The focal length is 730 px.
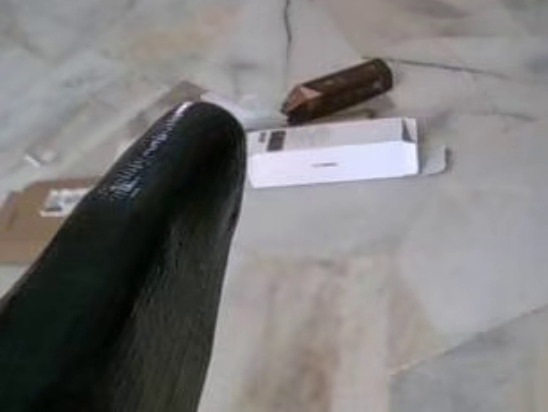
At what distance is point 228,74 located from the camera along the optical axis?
55.83 inches

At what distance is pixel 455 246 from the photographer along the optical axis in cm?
99.7

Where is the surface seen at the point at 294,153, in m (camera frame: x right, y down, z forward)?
(0.034, -0.085, 1.154)

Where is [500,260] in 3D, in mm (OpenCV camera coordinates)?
(307, 74, 961)

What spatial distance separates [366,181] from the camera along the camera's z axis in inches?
44.25

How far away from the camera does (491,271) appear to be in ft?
3.128

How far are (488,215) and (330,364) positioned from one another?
12.10 inches

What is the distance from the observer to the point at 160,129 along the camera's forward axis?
0.096m

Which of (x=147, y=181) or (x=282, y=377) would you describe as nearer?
(x=147, y=181)

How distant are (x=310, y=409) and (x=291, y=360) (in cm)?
7.3

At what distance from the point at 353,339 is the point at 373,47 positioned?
62.9cm

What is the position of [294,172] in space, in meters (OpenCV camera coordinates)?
(0.034, -0.054, 1.155)

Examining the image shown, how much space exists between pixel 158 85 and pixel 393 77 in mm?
479

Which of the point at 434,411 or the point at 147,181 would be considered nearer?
the point at 147,181

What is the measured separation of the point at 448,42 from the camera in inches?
51.32

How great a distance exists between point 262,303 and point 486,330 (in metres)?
0.309

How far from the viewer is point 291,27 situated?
146.8 cm

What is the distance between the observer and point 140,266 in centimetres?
7.1

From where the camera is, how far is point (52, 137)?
142.8 centimetres

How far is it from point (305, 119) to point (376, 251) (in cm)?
30.1
